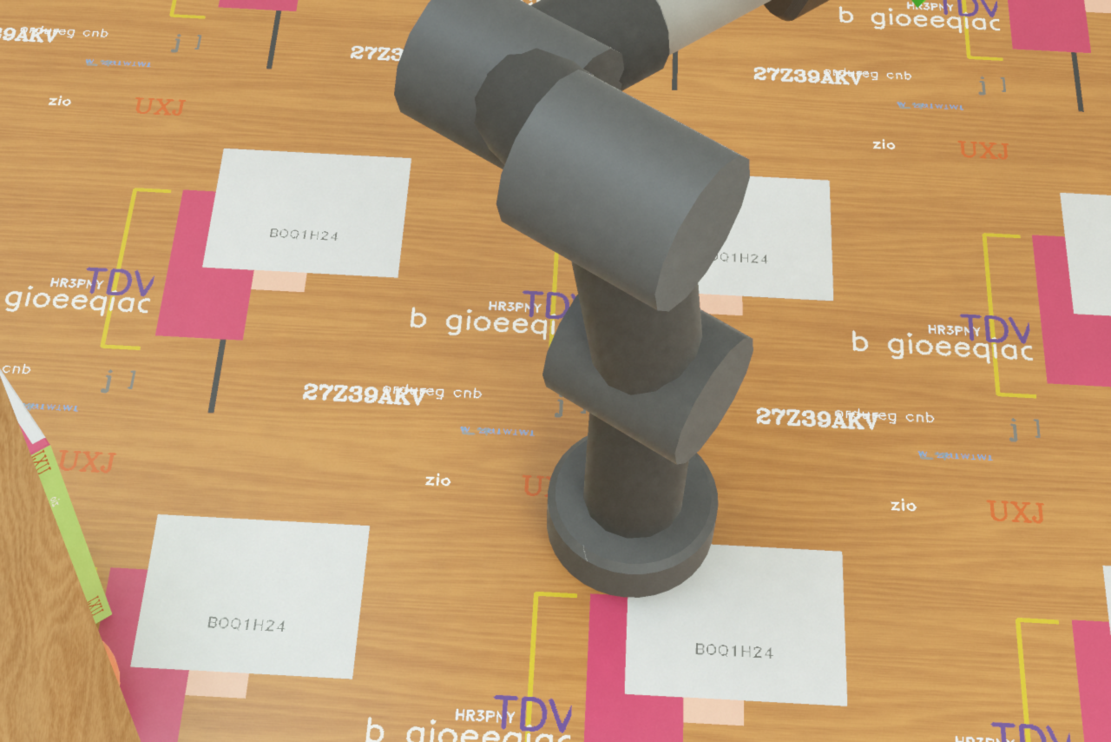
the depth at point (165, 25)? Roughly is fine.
1.28 meters.
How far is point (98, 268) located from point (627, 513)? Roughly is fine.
0.37 meters.
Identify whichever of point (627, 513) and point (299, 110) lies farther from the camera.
Point (299, 110).
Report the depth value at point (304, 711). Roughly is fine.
1.03 meters.
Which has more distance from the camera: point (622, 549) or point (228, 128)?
Point (228, 128).
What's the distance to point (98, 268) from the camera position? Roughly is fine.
1.18 meters.
